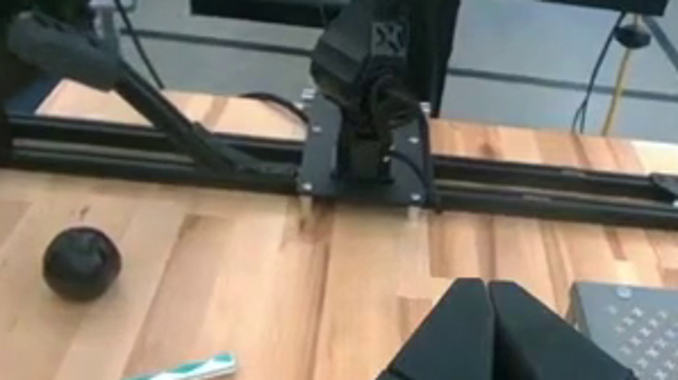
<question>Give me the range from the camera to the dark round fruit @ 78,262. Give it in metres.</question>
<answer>Approx. 0.573 m.</answer>
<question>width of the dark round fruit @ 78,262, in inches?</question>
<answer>Approx. 2.3 in.</answer>
